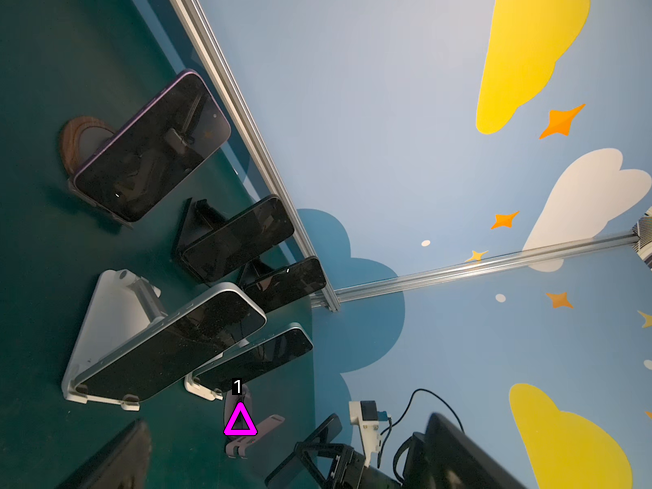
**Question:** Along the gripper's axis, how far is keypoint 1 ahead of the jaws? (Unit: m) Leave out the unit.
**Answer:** 0.210

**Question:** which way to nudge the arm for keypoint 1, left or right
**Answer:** left

